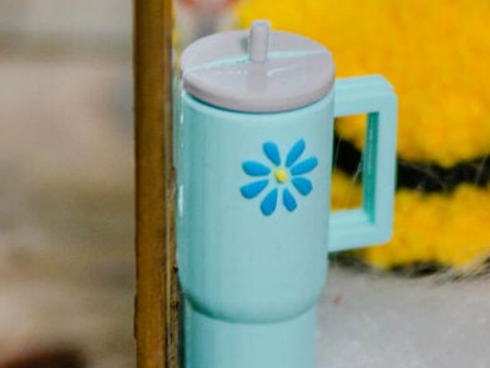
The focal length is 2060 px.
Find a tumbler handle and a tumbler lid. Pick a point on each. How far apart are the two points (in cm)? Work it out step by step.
Tumbler handle: pixel (372, 164), depth ≈ 19.1 cm
Tumbler lid: pixel (257, 70), depth ≈ 18.2 cm
Difference in the image plane ≈ 1.3 cm
Depth difference = 19.1 - 18.2 = 0.9 cm
Straight-line distance = sqrt(difference in the image plane^2 + depth difference^2) = sqrt(1.3^2 + 0.9^2) = 1.6 cm
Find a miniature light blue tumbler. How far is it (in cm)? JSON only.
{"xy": [266, 212], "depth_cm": 18.1}
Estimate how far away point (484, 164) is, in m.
0.201
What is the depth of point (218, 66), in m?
0.183
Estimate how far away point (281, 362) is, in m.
0.188
